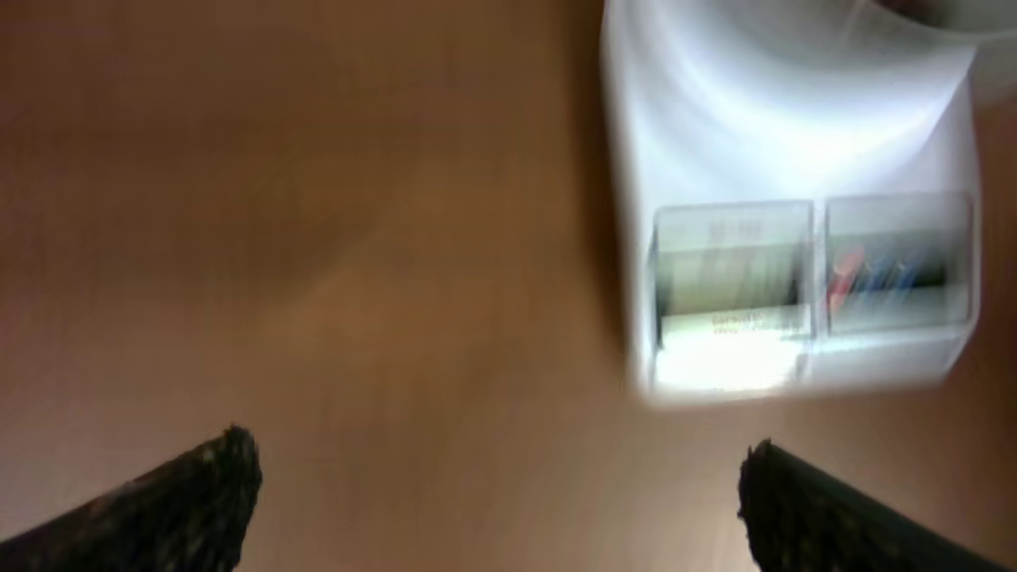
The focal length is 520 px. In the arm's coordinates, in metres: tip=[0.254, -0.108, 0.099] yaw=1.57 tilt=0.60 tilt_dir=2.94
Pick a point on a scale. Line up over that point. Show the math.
Scale: at (788, 102)
Where the gripper would land: (469, 408)
Error right in the picture ≈ 0.113 m
Error up in the picture ≈ 0.115 m
Picture right, in the arm's axes = (cos(yaw), sin(yaw)) = (cos(1.57), sin(1.57)) = (0.001, 1.000)
Picture up, in the arm's axes = (-sin(yaw), cos(yaw)) = (-1.000, 0.001)
Move = error right * picture right + error up * picture up = 0.113 * (0.001, 1.000) + 0.115 * (-1.000, 0.001) = (-0.115, 0.113) m
Target = tip + move = (0.254, -0.108) + (-0.115, 0.113) = (0.139, 0.005) m
Length of the move = sqrt((-0.115)^2 + 0.113^2) = 0.161 m
Already lined up (within 0.02 m)? 0.161 >= 0.02, so no
